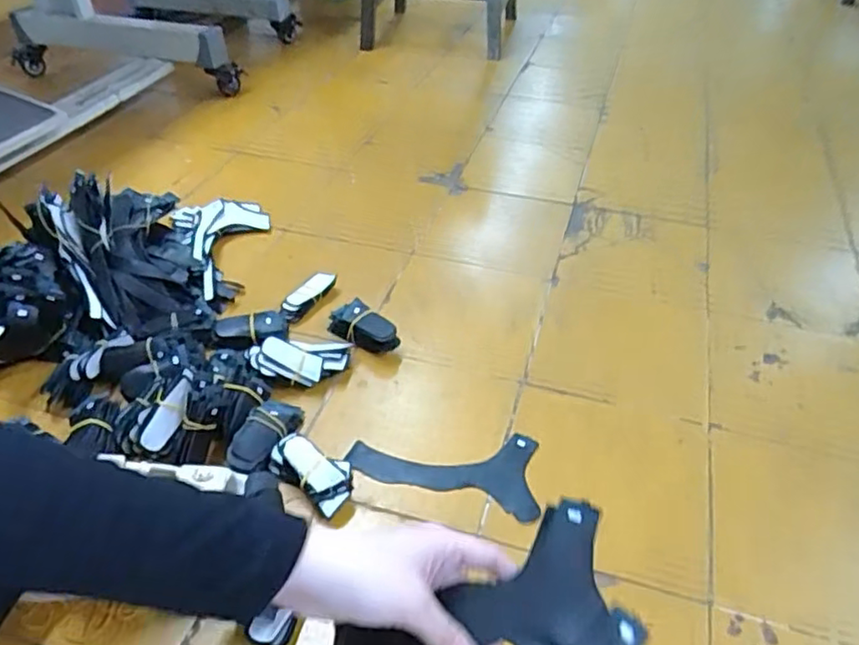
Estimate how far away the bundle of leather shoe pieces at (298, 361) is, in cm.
72.2
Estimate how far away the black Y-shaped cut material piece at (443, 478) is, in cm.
64.6
